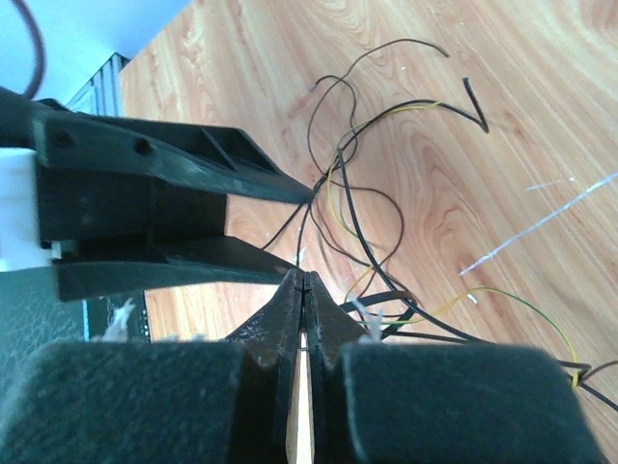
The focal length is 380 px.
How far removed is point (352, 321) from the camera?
0.09 metres

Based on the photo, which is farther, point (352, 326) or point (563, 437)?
point (352, 326)

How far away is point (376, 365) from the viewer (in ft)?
0.11

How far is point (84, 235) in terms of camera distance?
7.36 inches

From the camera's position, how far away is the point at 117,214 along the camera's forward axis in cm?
19.5

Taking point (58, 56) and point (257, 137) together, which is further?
point (58, 56)

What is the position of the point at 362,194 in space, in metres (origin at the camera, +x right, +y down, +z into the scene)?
(0.052, -0.032, 0.350)

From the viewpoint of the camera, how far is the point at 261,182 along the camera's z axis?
0.560 ft

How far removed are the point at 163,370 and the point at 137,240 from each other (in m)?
0.19

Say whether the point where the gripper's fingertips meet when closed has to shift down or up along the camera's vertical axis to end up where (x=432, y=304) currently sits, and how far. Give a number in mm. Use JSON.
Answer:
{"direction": "down", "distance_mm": 40}

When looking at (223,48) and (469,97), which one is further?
(223,48)

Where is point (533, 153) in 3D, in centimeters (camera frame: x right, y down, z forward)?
(17.3, -5.8, 28.3)

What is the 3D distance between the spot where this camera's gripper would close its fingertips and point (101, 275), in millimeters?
100

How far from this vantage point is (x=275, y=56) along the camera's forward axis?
17.96 inches

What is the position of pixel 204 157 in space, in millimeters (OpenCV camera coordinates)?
(-55, -39, 202)

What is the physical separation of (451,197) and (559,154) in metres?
0.08

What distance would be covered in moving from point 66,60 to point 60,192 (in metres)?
0.66

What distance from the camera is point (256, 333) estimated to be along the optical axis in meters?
0.09

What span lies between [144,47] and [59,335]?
0.52 metres

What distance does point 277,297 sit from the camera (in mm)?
113

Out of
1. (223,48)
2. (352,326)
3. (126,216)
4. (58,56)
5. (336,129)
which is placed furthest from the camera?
(58,56)

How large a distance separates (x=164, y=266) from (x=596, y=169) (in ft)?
0.95

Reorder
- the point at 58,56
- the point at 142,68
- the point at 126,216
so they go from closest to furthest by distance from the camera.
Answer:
the point at 126,216
the point at 142,68
the point at 58,56

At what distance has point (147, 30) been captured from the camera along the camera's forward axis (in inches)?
26.27

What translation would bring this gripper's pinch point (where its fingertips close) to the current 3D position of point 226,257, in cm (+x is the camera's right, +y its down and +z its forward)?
(-3.7, -0.4, 5.4)

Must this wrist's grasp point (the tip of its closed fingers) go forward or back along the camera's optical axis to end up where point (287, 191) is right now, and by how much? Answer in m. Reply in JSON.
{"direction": "forward", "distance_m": 0.022}

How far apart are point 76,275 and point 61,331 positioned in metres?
0.48
